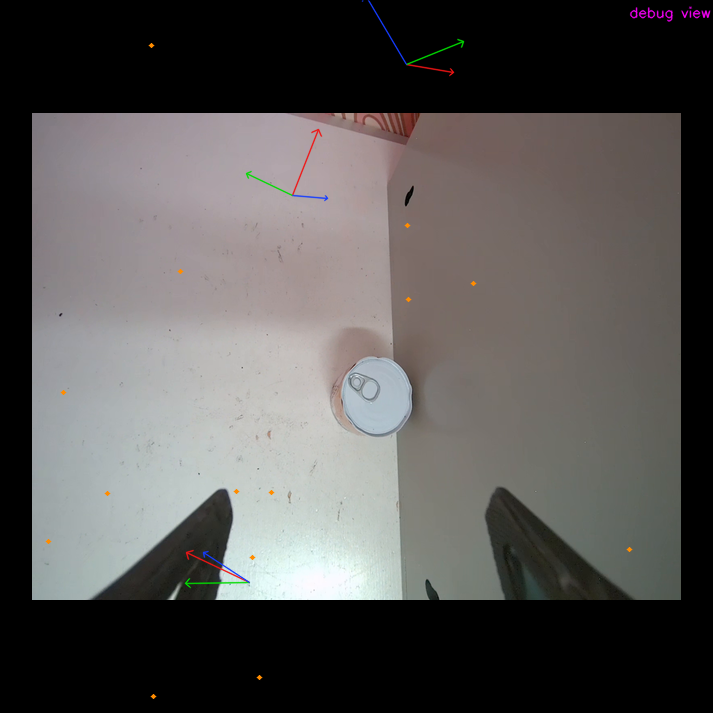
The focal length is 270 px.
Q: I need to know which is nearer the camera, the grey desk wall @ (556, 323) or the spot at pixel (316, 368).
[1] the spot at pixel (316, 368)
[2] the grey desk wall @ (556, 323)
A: [2] the grey desk wall @ (556, 323)
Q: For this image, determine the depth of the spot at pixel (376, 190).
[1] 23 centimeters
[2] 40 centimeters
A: [2] 40 centimeters
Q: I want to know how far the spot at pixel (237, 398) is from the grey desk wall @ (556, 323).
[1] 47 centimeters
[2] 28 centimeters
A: [2] 28 centimeters
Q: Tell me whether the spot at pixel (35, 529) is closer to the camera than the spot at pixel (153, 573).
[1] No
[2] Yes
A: [1] No
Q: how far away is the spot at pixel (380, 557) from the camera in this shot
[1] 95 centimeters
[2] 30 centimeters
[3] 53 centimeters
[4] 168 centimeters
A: [2] 30 centimeters
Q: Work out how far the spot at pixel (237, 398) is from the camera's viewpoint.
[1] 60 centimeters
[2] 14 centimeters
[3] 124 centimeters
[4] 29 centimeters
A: [4] 29 centimeters
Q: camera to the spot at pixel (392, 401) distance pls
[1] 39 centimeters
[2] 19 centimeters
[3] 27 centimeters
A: [3] 27 centimeters
